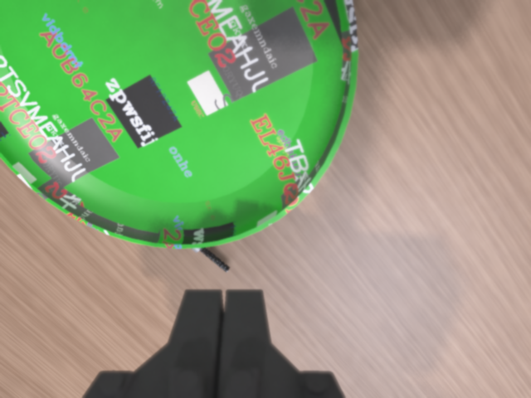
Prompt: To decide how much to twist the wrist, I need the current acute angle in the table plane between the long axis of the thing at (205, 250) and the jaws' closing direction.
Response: Approximately 41 degrees.

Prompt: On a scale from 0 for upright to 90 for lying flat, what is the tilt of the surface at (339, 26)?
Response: Approximately 48 degrees.

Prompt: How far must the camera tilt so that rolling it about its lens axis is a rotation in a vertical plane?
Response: Approximately 58 degrees.

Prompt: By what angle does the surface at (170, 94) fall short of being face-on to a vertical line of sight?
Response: Approximately 0 degrees.

